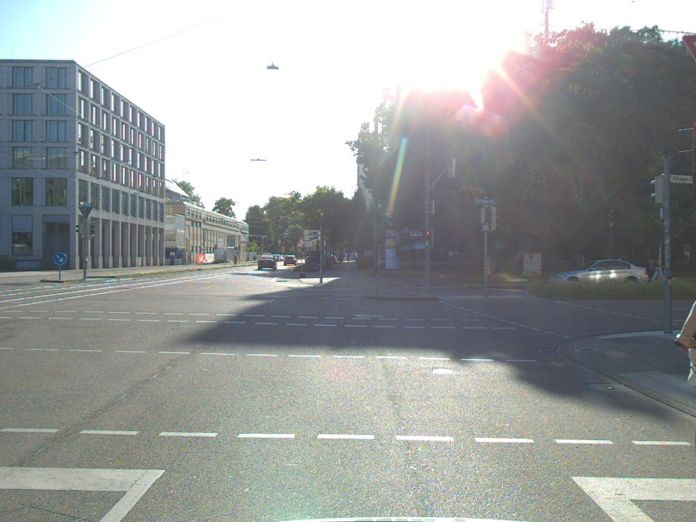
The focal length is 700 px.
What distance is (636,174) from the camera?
44524mm

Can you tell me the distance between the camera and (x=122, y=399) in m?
7.71

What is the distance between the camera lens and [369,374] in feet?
31.7

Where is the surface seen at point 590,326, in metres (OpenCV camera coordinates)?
(5.80, 1.48, 16.56)

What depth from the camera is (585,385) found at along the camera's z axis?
907cm

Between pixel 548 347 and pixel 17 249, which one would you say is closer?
pixel 548 347

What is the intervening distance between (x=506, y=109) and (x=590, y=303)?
22.6m

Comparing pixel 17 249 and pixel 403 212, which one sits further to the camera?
pixel 17 249

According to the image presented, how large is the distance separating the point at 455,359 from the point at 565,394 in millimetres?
3092

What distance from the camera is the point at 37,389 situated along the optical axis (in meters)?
8.15

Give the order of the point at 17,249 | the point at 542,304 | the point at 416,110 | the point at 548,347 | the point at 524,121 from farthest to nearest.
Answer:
the point at 17,249, the point at 416,110, the point at 524,121, the point at 542,304, the point at 548,347

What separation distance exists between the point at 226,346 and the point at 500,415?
20.9 ft

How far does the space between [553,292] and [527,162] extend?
60.7 feet

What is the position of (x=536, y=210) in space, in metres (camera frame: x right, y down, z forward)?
(12.35, -3.18, 45.72)

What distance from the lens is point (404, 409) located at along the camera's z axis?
7.45 metres

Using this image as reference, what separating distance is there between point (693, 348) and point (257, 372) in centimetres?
643

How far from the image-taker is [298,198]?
7916 centimetres

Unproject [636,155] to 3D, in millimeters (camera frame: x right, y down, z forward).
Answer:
(17614, -6169, 42263)

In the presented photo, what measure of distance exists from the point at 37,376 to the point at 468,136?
133 feet

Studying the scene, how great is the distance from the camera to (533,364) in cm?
1087

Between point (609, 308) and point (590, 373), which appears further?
point (609, 308)

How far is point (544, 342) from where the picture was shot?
44.6 ft

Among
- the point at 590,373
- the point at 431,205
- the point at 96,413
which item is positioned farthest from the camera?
the point at 431,205
